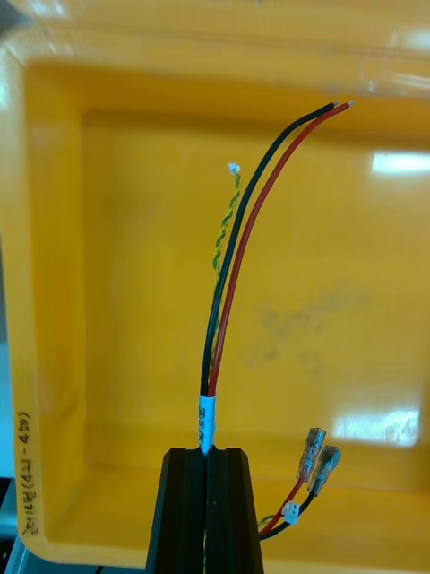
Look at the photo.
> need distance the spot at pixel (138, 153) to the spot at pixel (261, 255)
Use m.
About 0.104 meters apart.
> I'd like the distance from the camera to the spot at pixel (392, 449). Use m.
I'd say 0.281 meters.
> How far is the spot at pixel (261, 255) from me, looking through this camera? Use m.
0.241 meters.
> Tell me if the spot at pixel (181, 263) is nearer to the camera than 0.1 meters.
No
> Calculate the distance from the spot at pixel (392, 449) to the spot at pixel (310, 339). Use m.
That's roughly 0.121 meters.
